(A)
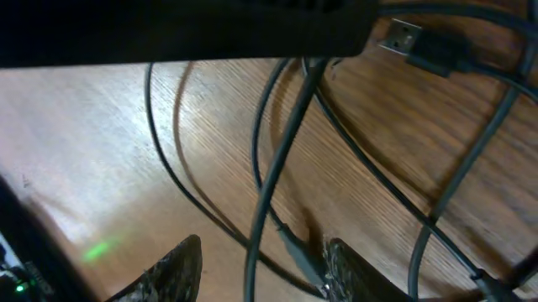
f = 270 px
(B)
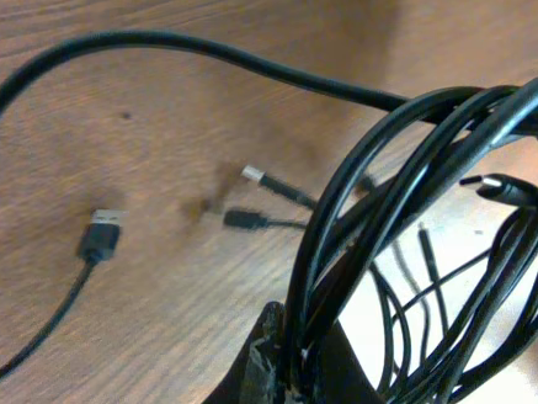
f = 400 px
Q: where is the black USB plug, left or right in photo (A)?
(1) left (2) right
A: 2
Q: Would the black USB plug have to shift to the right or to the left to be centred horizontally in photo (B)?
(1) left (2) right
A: 2
